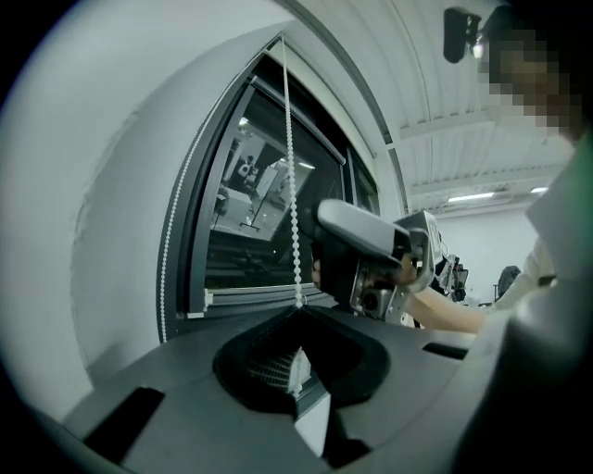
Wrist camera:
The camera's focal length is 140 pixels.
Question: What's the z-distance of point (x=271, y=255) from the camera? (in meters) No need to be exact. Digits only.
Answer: 0.39

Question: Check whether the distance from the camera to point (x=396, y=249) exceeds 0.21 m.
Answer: nope

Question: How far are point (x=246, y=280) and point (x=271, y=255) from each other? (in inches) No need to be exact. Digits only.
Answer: 4

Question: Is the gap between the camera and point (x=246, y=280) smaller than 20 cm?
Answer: nope

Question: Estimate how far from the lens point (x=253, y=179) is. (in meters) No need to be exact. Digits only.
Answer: 0.36

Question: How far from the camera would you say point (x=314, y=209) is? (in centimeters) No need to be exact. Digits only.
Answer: 11

